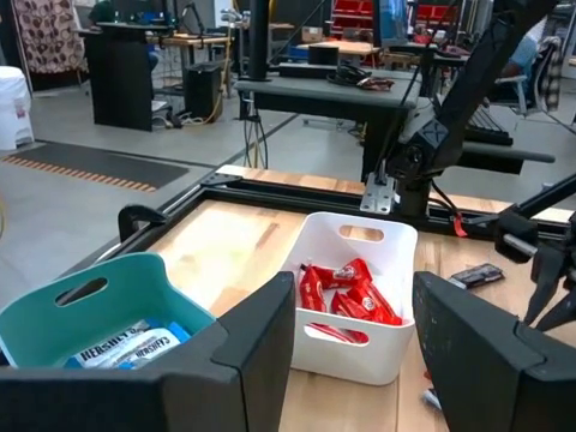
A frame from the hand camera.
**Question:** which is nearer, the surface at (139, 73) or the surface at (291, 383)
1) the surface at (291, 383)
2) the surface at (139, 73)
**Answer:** 1) the surface at (291, 383)

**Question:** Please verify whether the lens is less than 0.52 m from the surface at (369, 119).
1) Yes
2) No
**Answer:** 2) No

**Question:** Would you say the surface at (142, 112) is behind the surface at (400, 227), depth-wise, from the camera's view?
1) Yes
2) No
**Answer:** 1) Yes

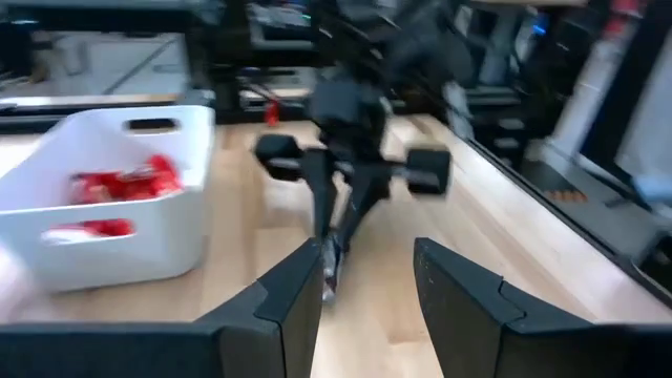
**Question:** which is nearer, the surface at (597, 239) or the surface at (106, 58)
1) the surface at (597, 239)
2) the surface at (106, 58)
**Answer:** 1) the surface at (597, 239)

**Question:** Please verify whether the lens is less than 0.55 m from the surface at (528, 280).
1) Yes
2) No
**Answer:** 1) Yes

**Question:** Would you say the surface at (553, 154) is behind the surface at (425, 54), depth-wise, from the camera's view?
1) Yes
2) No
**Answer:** 1) Yes

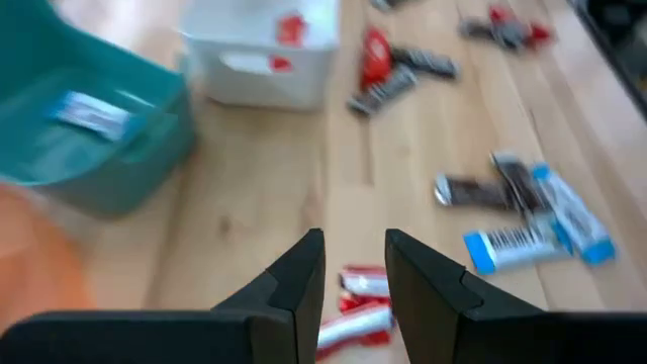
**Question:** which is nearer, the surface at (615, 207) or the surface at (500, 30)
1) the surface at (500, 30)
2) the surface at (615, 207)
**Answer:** 2) the surface at (615, 207)

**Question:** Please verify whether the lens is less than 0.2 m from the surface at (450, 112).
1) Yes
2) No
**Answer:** 2) No

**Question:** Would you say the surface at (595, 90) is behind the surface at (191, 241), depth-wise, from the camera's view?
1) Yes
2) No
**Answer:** 1) Yes

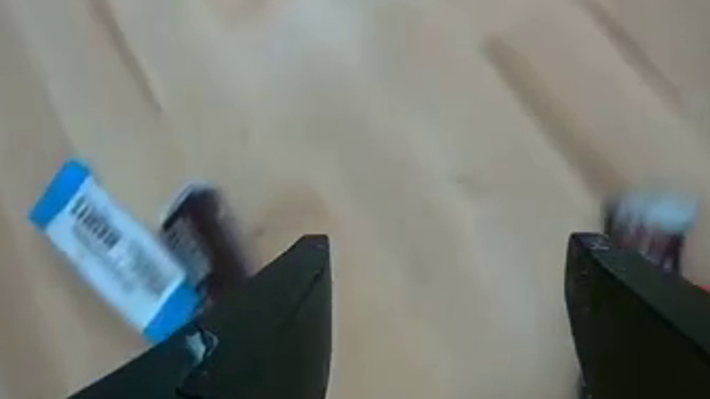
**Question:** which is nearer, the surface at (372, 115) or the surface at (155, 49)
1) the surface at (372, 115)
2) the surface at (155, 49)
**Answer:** 1) the surface at (372, 115)

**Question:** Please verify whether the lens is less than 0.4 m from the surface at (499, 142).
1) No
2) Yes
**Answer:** 2) Yes

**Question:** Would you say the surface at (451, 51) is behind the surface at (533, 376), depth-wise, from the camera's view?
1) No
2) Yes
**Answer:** 2) Yes

